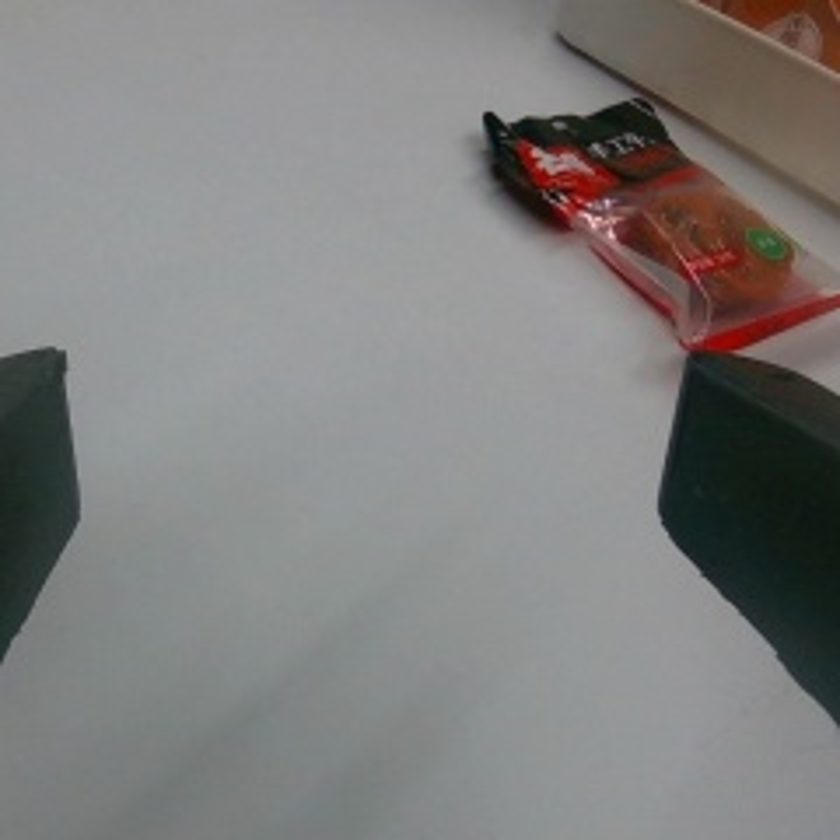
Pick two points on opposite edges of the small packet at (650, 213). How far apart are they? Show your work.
Actual span ≈ 14.5 cm
Edge pixels: (527, 119), (797, 325)
Apparent span = √((797 − 527)² + (325 − 119)²) = 340 px
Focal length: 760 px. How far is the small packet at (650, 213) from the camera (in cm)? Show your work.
Distance from the camera = focal length × actual span ÷ apparent span = 760 × 14.5 ÷ 340 = 32.4 cm
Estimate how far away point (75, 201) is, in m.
0.28
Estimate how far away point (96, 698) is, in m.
0.18
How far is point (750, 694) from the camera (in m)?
0.21
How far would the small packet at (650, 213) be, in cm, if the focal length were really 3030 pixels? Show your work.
Distance from the camera = focal length × actual span ÷ apparent span = 3030 × 14.5 ÷ 340 = 129.2 cm
